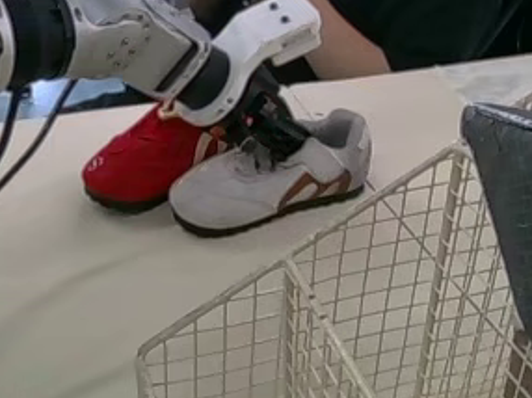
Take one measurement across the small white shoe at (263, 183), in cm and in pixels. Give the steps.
Actual span ≈ 15.5 cm
Edges: (175, 218), (368, 144)
Span in pixels = √((368 - 175)² + (218 - 144)²) = 207 px
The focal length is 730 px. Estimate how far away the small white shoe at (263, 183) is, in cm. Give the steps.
Distance = focal length · actual span / span in pixels = 730 · 15.5 / 207 = 54.7 cm
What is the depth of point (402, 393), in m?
0.39
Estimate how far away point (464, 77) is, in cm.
77.0
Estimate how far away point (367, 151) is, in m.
0.56
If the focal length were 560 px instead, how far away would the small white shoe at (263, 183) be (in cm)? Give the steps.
Distance = focal length · actual span / span in pixels = 560 · 15.5 / 207 = 41.9 cm
